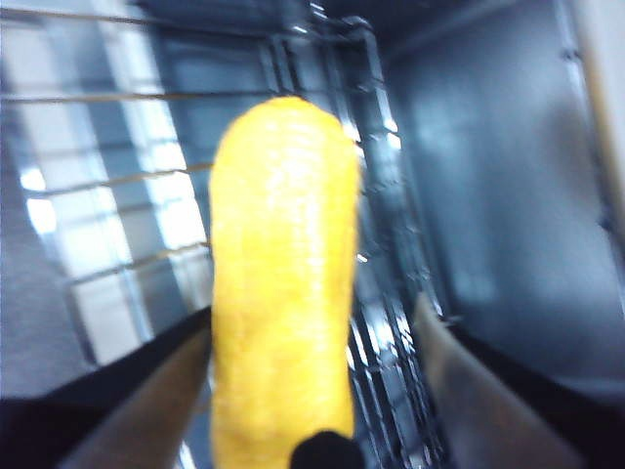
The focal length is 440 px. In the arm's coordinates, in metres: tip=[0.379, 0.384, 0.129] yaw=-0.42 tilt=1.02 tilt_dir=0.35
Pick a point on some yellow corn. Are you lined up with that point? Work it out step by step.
Yellow corn: at (284, 275)
Going straight down, the gripper lands at: (323, 339)
Offset right in the image ≈ -0.020 m
Offset up in the image ≈ 0.015 m
Image right, in the arm's axes = (cos(yaw), sin(yaw)) = (cos(-0.42), sin(-0.42)) = (0.913, -0.408)
Image up, in the arm's axes = (-sin(yaw), cos(yaw)) = (0.408, 0.913)
Move = offset right · image right + offset up · image up = -0.020 · (0.913, -0.408) + 0.015 · (0.408, 0.913) = (-0.012, 0.022) m
Target = tip + move = (0.379, 0.384) + (-0.012, 0.022) = (0.367, 0.406) m
Length of the move = √((-0.012)² + 0.022²) = 0.025 m
Lined up (within 0.02 m)? 0.025 ≥ 0.02, so no
